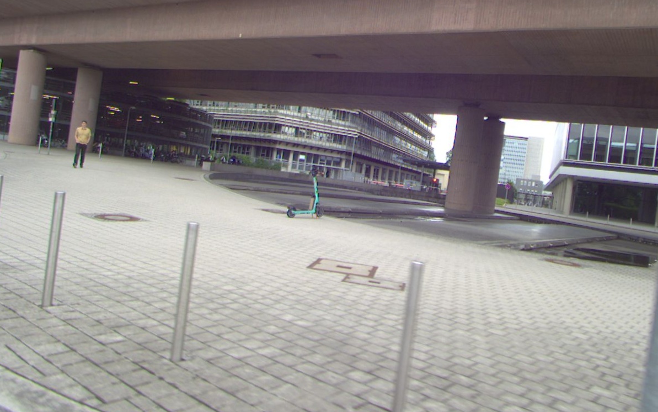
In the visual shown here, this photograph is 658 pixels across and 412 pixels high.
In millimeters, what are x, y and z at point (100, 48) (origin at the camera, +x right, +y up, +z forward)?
(-16655, 11152, 40815)

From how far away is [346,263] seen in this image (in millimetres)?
8333

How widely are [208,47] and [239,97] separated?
2298cm

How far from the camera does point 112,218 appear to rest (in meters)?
10.6

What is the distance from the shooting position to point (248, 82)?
169 ft

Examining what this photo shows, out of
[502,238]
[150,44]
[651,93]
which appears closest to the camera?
[502,238]

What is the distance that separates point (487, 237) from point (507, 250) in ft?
8.80

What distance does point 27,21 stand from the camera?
4550 centimetres

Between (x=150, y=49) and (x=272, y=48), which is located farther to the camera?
(x=150, y=49)

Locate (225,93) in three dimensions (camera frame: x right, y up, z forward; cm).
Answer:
(-1045, 1108, 5584)

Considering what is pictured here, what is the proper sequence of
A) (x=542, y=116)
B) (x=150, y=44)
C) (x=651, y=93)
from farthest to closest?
(x=542, y=116), (x=150, y=44), (x=651, y=93)

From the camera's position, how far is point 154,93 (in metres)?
66.0

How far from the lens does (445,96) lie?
3914cm

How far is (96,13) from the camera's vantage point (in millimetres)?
39314

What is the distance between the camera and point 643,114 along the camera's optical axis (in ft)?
109

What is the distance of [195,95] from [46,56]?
17600mm

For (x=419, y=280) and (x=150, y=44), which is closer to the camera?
(x=419, y=280)

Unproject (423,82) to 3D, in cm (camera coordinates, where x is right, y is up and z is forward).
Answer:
(715, 895, 4024)

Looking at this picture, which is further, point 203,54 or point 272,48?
point 203,54

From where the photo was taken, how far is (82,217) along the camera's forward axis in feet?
33.2

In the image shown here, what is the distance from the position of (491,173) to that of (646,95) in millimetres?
13062

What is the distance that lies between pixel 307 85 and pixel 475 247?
36343 mm

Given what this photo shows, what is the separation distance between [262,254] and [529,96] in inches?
1248
